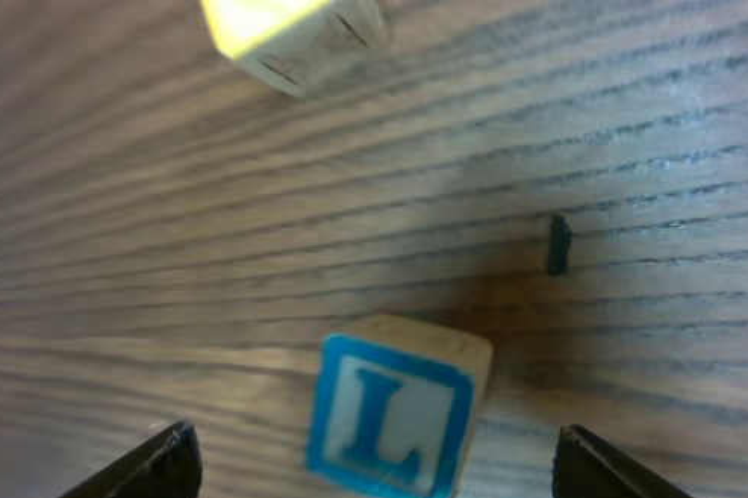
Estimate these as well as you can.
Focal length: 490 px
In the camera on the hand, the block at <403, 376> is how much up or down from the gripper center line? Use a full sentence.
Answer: In the gripper frame, the vertical correction needed to align with the block at <403, 376> is 15 mm up.
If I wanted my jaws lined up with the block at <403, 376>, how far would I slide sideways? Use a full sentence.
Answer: Laterally, the block at <403, 376> lies away from the gripper tips by 6 mm right.
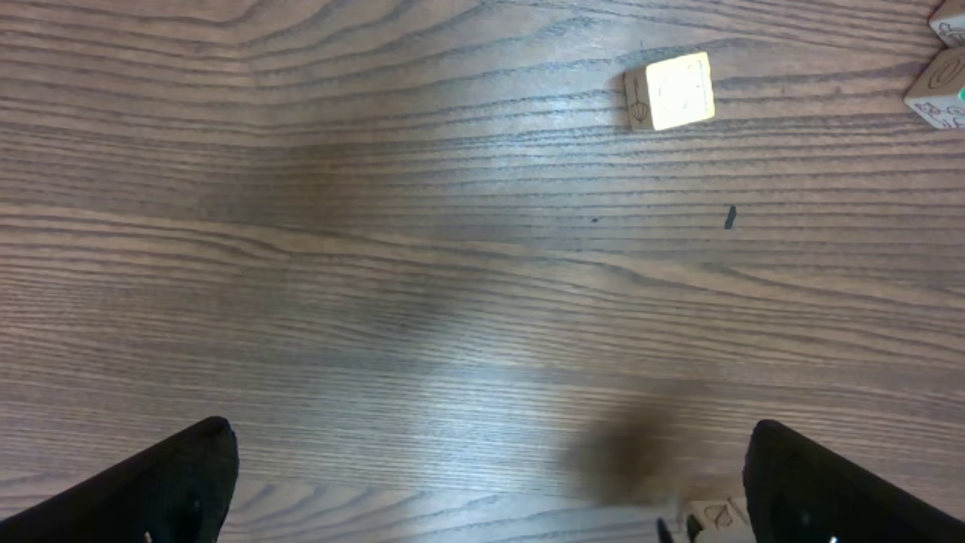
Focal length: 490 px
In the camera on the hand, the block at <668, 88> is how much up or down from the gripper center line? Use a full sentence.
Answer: In the gripper frame, the vertical correction needed to align with the block at <668, 88> is 50 mm up.
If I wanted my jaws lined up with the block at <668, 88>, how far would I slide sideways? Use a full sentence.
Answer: Laterally, the block at <668, 88> lies away from the gripper tips by 85 mm right.
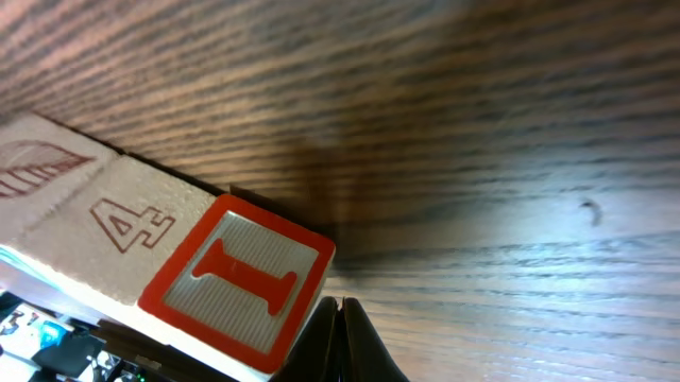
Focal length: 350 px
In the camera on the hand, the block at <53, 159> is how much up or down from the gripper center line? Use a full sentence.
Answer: In the gripper frame, the vertical correction needed to align with the block at <53, 159> is 43 mm up.
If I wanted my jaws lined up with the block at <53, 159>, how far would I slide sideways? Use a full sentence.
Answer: Laterally, the block at <53, 159> lies away from the gripper tips by 70 mm left.
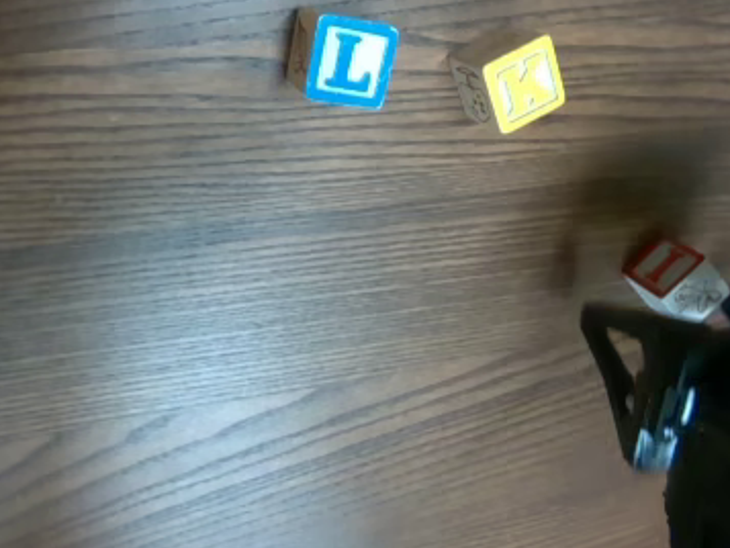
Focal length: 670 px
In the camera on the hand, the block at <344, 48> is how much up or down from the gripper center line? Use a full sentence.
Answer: In the gripper frame, the vertical correction needed to align with the block at <344, 48> is 25 mm up.
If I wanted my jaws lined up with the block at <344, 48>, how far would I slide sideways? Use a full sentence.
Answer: Laterally, the block at <344, 48> lies away from the gripper tips by 11 mm right.
